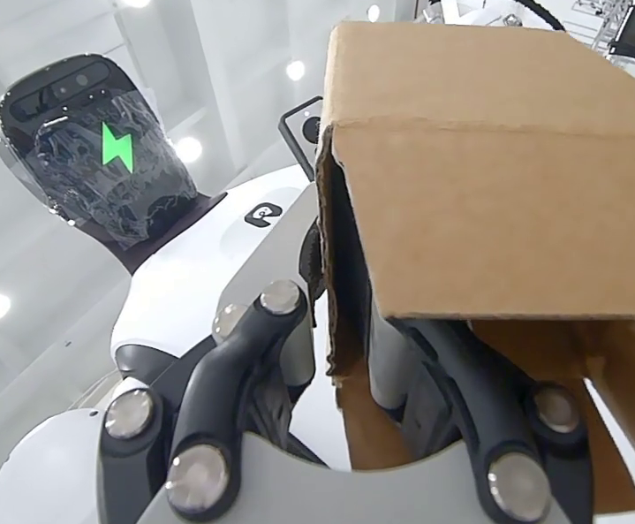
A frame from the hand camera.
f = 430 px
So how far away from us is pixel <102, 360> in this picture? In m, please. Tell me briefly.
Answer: In camera coordinates, pixel <102, 360> has a depth of 4.772 m.
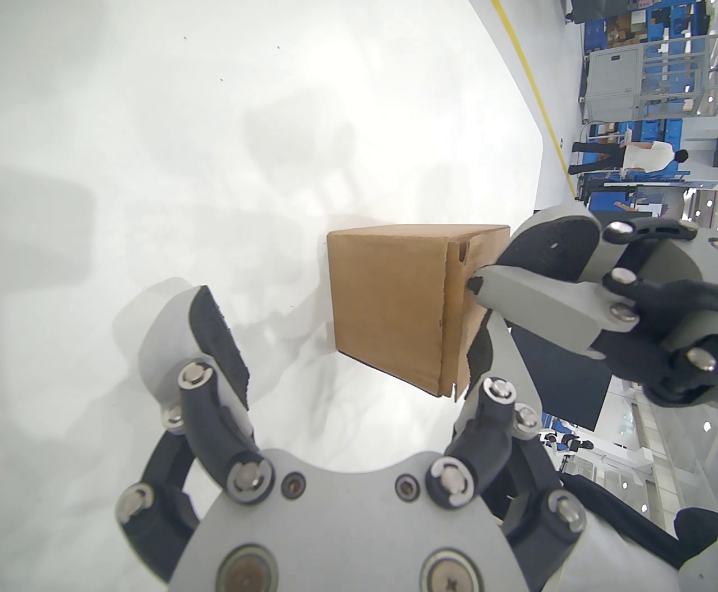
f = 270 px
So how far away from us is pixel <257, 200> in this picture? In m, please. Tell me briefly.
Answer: In camera coordinates, pixel <257, 200> has a depth of 0.135 m.
